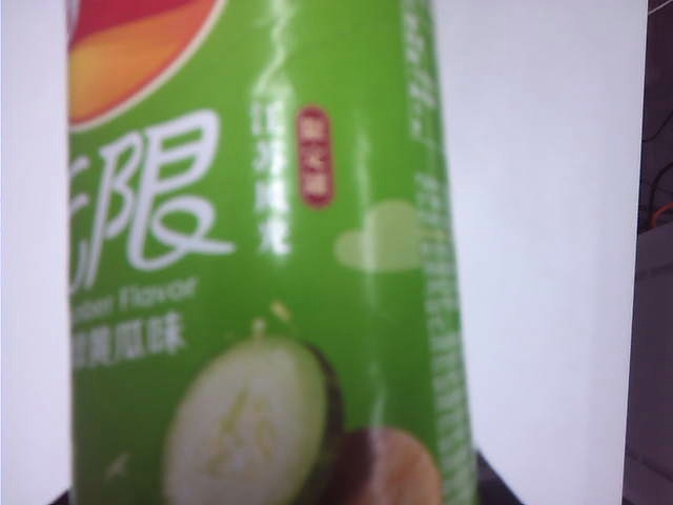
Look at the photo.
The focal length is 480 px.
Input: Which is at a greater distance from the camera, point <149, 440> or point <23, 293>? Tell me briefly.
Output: Point <23, 293>, it's more distant.
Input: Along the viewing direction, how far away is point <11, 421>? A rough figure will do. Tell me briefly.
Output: Close to 0.27 metres.
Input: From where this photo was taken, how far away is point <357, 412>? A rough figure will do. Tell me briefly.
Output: Point <357, 412> sits about 0.07 metres away.
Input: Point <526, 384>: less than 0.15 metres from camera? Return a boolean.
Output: False
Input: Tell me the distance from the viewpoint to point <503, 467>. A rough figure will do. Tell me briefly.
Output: Point <503, 467> sits about 0.29 metres away.
